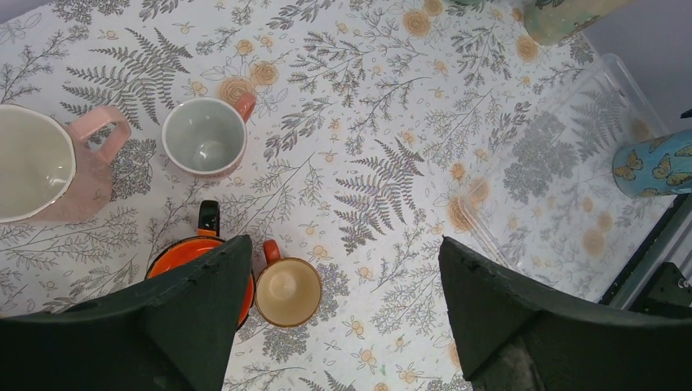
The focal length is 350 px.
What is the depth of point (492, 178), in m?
0.476
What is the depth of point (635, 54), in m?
0.594
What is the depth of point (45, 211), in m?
0.241
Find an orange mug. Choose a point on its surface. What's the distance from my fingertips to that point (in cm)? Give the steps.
Where the fingertips would meet: pixel (342, 243), depth ≈ 14.9 cm
Orange mug: pixel (289, 281), depth ≈ 33.5 cm
Ahead = object depth - fingertip depth = 33.5 - 14.9 = 18.6 cm
Right of the fingertips ≈ -5.4 cm
Down from the fingertips ≈ 6.0 cm
Straight-line distance = √(ahead² + right² + down²) = √(18.6² + (-5.4)² + 6.0²) = 20.3 cm
